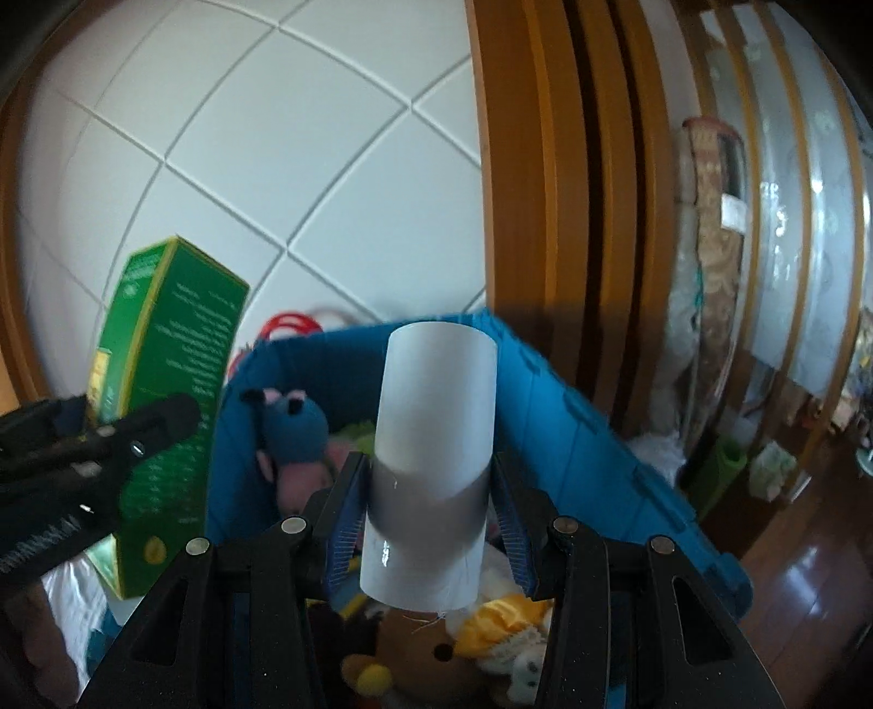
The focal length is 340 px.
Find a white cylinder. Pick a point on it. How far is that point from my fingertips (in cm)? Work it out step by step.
Where the fingertips would meet: at (436, 461), depth ≈ 12.9 cm
White cylinder: at (436, 436), depth ≈ 10.2 cm
Forward = object depth - fingertip depth = 10.2 - 12.9 = -2.7 cm
Right of the fingertips ≈ 0.0 cm
Down from the fingertips ≈ -1.6 cm
Straight-line distance = sqrt(forward^2 + right^2 + down^2) = sqrt((-2.7)^2 + 0.0^2 + (-1.6)^2) = 3.1 cm
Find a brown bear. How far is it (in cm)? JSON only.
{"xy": [414, 643], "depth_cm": 21.0}
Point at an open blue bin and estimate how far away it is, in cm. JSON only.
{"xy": [573, 436], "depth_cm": 30.6}
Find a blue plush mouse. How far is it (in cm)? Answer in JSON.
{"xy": [295, 425], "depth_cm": 41.8}
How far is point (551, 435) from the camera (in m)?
0.351
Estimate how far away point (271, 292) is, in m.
0.612
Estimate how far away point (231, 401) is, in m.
0.388
